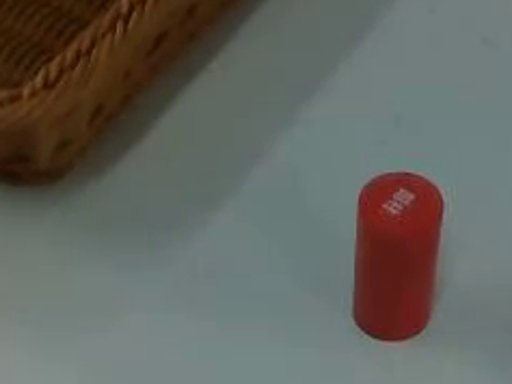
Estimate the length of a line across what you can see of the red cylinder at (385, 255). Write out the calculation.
Physical size ≈ 2.8 cm
Edge pixels: (355, 252), (437, 260)
Apparent size = √((437 − 355)² + (260 − 252)²) = 82 px
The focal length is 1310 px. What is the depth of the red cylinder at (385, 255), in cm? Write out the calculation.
Depth = focal length × physical size / apparent size = 1310 × 2.8 / 82 = 44.7 cm
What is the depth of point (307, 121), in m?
0.543
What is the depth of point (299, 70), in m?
0.562
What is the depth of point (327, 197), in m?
0.518
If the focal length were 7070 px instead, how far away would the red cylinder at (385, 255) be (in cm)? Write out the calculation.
Depth = focal length × physical size / apparent size = 7070 × 2.8 / 82 = 241.4 cm
